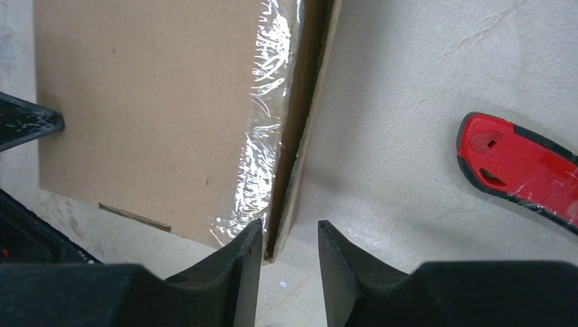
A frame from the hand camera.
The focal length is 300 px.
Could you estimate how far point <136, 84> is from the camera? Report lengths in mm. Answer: About 171mm from the camera.
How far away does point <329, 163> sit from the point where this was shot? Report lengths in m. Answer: The camera is 0.209m from point <329, 163>.
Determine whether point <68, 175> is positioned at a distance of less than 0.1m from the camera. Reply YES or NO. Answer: NO
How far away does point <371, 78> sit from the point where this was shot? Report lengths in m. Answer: I'd say 0.191m.
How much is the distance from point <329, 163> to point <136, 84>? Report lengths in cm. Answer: Around 13.1cm.
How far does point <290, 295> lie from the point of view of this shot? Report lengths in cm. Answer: I'd say 23.6cm.
